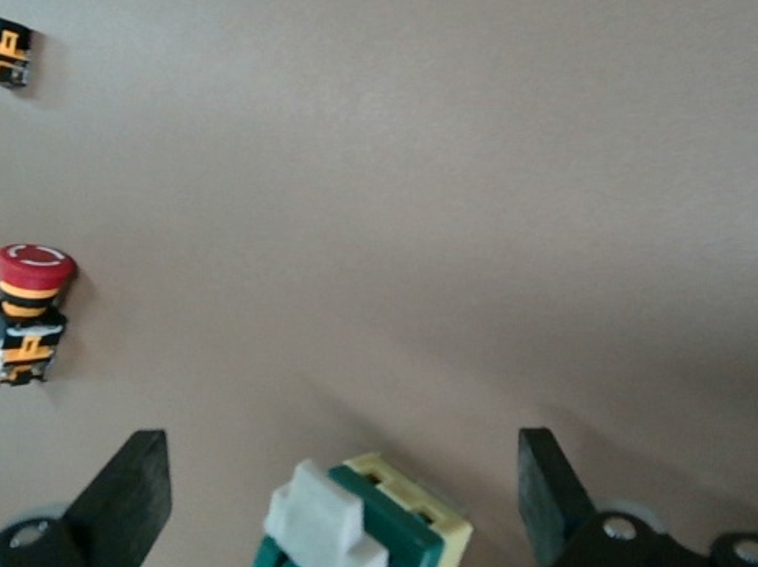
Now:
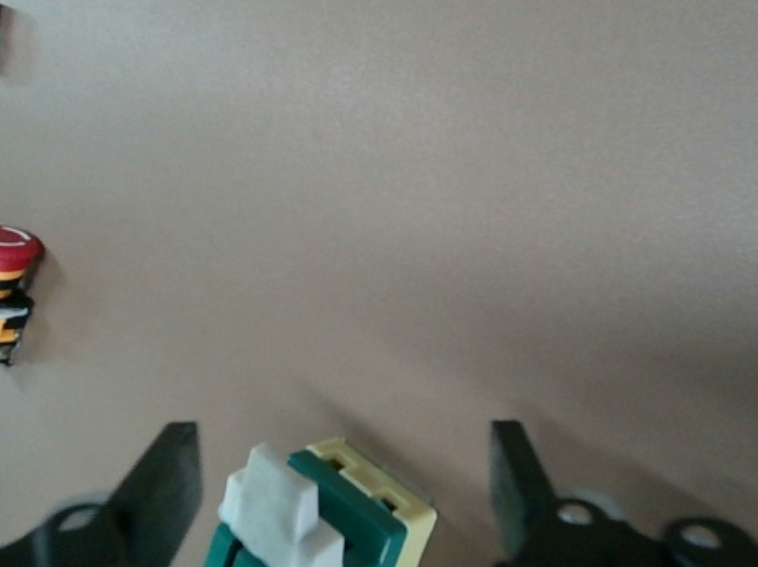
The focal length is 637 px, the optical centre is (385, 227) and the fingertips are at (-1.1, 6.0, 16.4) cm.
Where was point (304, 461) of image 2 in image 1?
[343, 477]
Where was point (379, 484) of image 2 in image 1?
[416, 498]
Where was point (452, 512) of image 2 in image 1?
[486, 523]
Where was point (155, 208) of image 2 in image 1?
[187, 229]
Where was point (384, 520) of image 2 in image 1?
[422, 533]
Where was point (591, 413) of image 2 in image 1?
[618, 420]
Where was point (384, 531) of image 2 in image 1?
[422, 544]
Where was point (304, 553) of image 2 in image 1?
[350, 565]
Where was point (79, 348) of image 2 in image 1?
[113, 364]
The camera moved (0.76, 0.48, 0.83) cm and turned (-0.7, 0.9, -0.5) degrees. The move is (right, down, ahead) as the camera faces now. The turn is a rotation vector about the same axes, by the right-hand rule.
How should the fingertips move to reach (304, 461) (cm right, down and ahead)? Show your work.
In image 1: (343, 477)
Lens distortion: small
Corrected for the turn = (343, 477) rotated by (0.7, -0.9, 0.5) degrees = (331, 468)
Parallax in x = 331 - 304 = 27 px
Pixels from centre = 331 - 385 = -54 px
Depth = (focal length * move right - pixels from centre * move ahead) / parallax = (637 * 0.76 - (-54) * 0.83) / 27 = (484.12 - (-44.82)) / 27 = 528.94 / 27 = 19.6 cm
Right of the camera = (x - centre x) * depth / focal length = (304 - 385) * 19.6 / 637 = -2.5 cm
Down from the camera = (y - centre y) * depth / focal length = (461 - 227) * 19.6 / 637 = 7.2 cm
From the fingertips = (right, down, depth) - fingertips = (-2.5, 7.2, 19.6) - (-1.1, 6.0, 16.4) = (-1.4, 1.2, 3.2) cm
Between the fingers? no
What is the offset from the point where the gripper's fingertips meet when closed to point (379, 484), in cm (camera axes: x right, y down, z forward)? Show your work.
In image 1: (416, 498)
Lens distortion: small
Corrected for the turn = (416, 498) rotated by (0.7, -0.9, 0.5) degrees = (404, 489)
Parallax in x = 404 - 379 = 25 px
Pixels from centre = 404 - 385 = 19 px
Depth = (focal length * move right - pixels from centre * move ahead) / parallax = (637 * 0.76 - 19 * 0.83) / 25 = (484.12 - 15.77) / 25 = 468.35 / 25 = 18.7 cm
Right of the camera = (x - centre x) * depth / focal length = (379 - 385) * 18.7 / 637 = -0.2 cm
Down from the camera = (y - centre y) * depth / focal length = (484 - 227) * 18.7 / 637 = 7.5 cm
From the fingertips = (right, down, depth) - fingertips = (-0.2, 7.5, 18.7) - (-1.1, 6.0, 16.4) = (0.9, 1.5, 2.3) cm
Between the fingers? no
